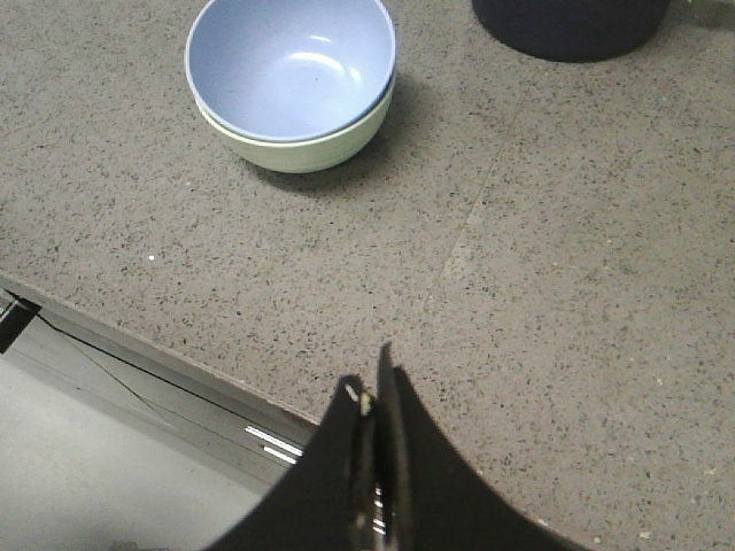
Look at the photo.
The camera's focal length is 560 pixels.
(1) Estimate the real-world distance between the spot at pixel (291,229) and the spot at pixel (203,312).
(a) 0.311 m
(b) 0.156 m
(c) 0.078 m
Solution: (c) 0.078 m
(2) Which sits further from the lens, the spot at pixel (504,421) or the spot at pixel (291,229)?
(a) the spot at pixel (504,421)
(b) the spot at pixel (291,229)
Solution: (b) the spot at pixel (291,229)
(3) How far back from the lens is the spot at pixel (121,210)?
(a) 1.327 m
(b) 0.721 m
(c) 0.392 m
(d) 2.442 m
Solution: (c) 0.392 m
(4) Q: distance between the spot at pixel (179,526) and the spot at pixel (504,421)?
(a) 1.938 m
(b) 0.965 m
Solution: (b) 0.965 m
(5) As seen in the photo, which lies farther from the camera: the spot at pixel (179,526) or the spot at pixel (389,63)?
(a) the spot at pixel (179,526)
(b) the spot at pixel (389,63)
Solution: (a) the spot at pixel (179,526)
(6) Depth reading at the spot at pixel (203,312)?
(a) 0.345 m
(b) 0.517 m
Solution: (a) 0.345 m
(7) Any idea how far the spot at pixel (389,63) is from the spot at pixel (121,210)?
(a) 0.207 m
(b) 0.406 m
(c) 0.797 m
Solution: (a) 0.207 m
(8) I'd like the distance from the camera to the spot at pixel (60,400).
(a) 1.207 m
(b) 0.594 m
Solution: (a) 1.207 m
